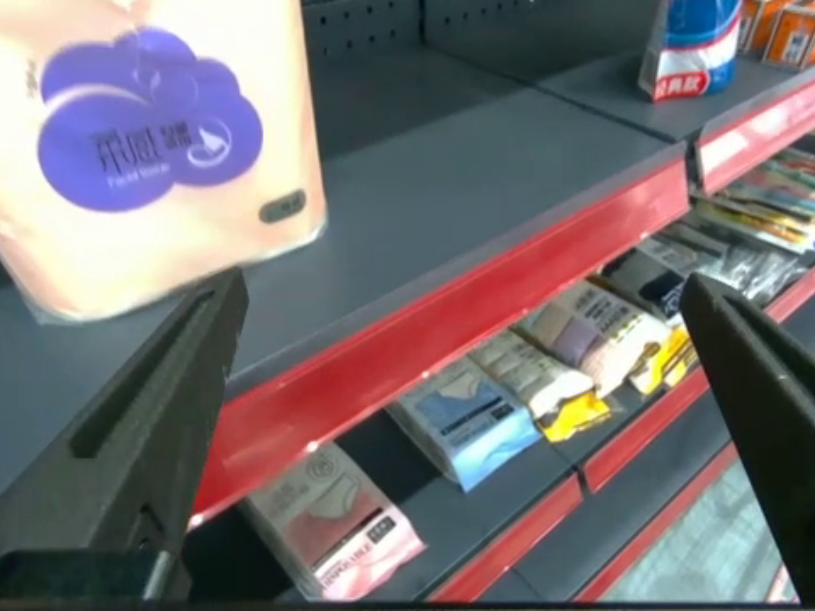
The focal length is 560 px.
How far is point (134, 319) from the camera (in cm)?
27.5
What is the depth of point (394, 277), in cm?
28.0
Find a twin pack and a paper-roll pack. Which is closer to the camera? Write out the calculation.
Twin pack: pixel (337, 533), depth ≈ 57.5 cm
Paper-roll pack: pixel (107, 116), depth ≈ 21.9 cm
Comparison: 21.9 < 57.5
Closer: paper-roll pack
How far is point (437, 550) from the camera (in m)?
0.599
